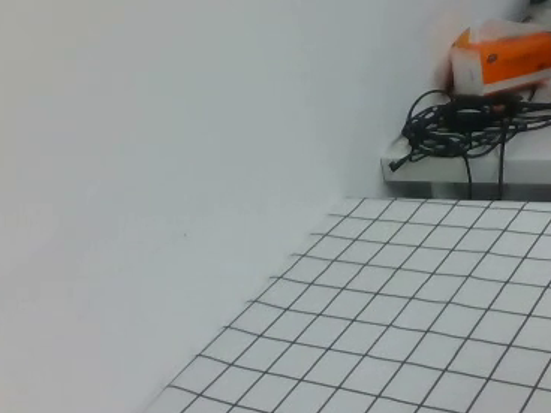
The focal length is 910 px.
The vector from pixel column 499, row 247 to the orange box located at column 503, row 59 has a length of 33.4 centimetres.
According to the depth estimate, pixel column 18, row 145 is 65.6 centimetres from the camera.
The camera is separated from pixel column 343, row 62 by 103.7 centimetres.
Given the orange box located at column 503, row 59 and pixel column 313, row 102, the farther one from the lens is the orange box located at column 503, row 59.
